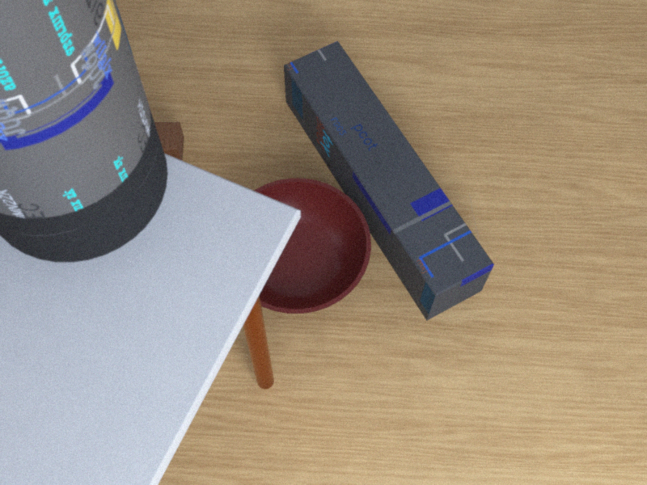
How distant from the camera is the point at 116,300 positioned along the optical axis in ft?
1.079

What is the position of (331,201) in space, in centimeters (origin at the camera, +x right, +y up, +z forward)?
(0.5, 2.7, 56.1)

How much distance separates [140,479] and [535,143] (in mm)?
407

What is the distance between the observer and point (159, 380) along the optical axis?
0.315 meters

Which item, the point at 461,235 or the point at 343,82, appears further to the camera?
the point at 343,82

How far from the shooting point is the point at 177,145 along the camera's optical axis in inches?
22.75

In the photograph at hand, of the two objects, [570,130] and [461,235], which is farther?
[570,130]

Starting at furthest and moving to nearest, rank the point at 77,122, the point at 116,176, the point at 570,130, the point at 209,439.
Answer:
the point at 570,130 → the point at 209,439 → the point at 116,176 → the point at 77,122

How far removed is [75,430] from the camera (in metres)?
0.307

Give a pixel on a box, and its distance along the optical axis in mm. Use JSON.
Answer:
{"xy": [386, 181], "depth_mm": 539}

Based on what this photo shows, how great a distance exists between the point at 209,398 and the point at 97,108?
0.296 metres

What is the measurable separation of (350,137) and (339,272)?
8.9 cm

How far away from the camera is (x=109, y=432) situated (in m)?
0.307

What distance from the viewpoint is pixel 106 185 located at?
11.74 inches

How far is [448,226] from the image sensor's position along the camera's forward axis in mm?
526

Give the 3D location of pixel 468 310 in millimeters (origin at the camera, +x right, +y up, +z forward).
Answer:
(95, -45, 552)

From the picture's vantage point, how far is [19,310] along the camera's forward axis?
327mm

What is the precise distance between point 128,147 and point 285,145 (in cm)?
31.3
